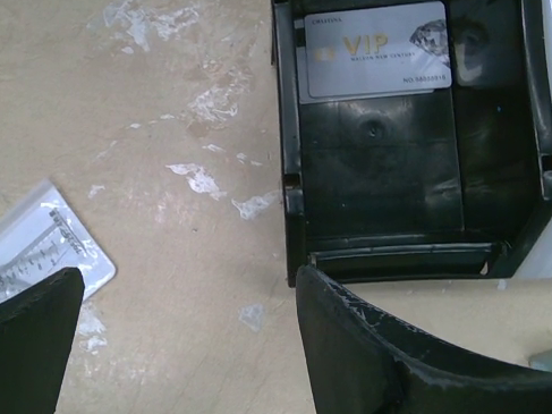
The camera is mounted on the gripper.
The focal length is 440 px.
[request] Estimate the silver VIP card located at (376, 51)'s real width, not how big it looks in the image. A rough figure will do.
[reply] Around 54mm.
[request] Estimate the actual length of the silver VIP card located at (376, 51). A rough figure will do.
[reply] Around 86mm.
